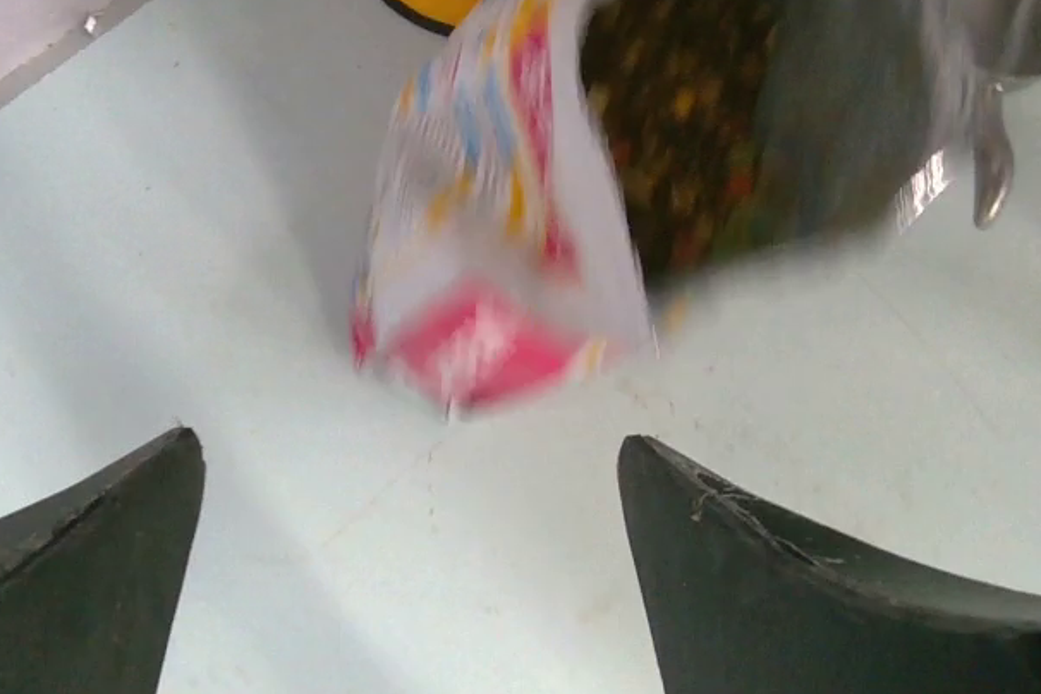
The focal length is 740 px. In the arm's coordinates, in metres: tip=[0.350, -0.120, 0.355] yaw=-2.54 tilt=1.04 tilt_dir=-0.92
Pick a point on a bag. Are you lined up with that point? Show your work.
Bag: pixel (517, 208)
Going straight down, the gripper lands at: (456, 468)
Gap right in the image ≈ 0.029 m
Gap up in the image ≈ 0.082 m
Image right, in the arm's axes = (cos(yaw), sin(yaw)) = (cos(-2.54), sin(-2.54)) = (-0.824, -0.566)
Image up, in the arm's axes = (-sin(yaw), cos(yaw)) = (0.566, -0.824)
Move = gap right × image right + gap up × image up = 0.029 × (-0.824, -0.566) + 0.082 × (0.566, -0.824) = (0.023, -0.084) m
Goal = tip + move = (0.350, -0.120) + (0.023, -0.084) = (0.373, -0.204) m
Distance to move = √(0.023² + (-0.084)²) = 0.087 m
Lined up (within 0.02 m)? 0.087 ≥ 0.02, so no
